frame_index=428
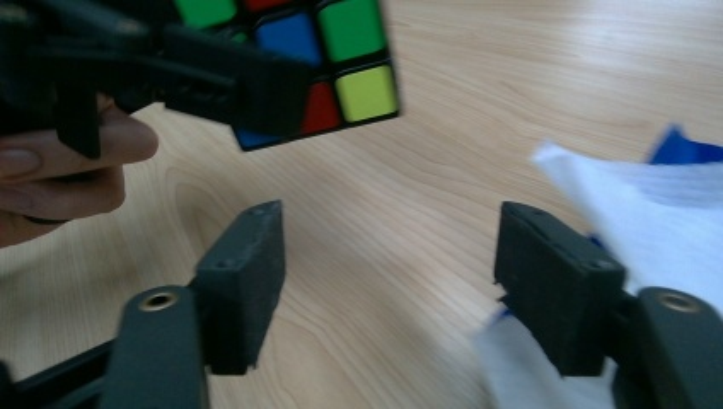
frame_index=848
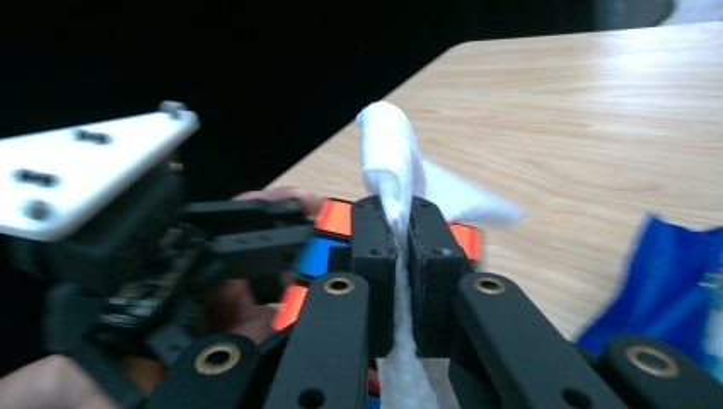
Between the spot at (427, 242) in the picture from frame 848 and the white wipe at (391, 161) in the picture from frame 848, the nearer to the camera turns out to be the spot at (427, 242) in the picture from frame 848.
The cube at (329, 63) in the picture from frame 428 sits 130 millimeters from the camera.
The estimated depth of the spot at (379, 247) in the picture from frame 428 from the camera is 189 millimeters.
